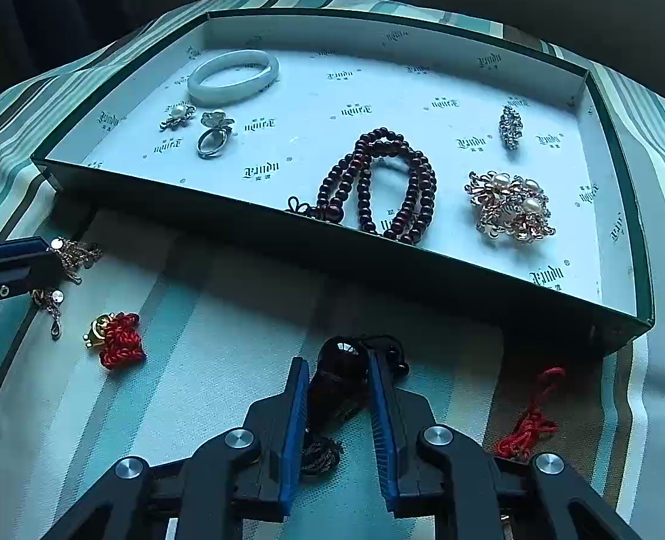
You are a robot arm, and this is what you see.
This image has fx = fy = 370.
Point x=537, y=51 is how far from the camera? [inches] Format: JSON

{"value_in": 7.9}

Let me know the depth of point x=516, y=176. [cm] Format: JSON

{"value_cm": 16.6}

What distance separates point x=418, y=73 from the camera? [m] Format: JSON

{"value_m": 0.235}

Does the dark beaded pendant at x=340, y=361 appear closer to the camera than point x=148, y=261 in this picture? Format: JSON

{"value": true}

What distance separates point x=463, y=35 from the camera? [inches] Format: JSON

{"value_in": 8.5}

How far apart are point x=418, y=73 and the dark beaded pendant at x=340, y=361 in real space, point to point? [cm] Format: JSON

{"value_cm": 21.8}

